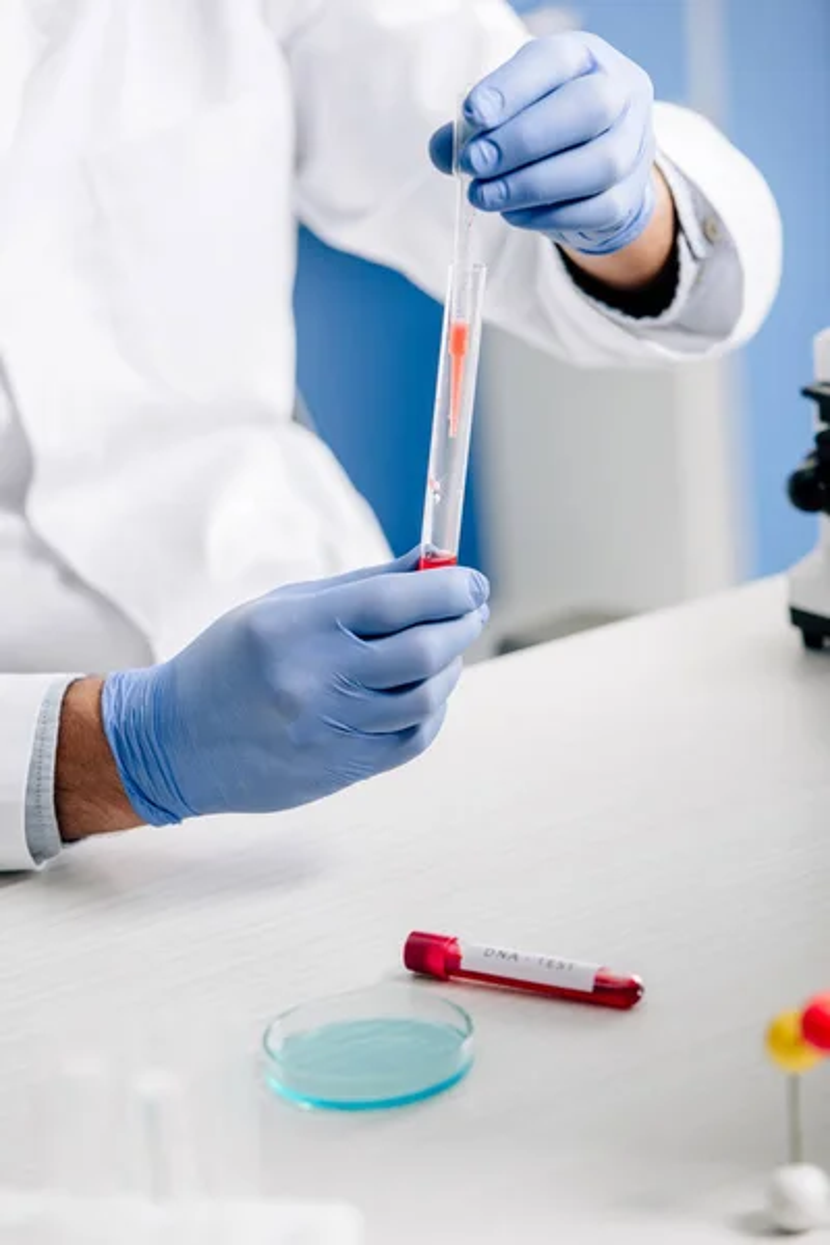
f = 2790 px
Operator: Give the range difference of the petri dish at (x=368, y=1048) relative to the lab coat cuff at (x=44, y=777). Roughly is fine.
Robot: -0.2 m.
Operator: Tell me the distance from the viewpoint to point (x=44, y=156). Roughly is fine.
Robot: 1.6 m.
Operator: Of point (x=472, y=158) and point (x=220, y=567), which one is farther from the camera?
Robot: Point (x=220, y=567).
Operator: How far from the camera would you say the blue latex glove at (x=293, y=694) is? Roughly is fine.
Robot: 1.3 m.
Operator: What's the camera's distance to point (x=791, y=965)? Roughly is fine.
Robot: 1.2 m.
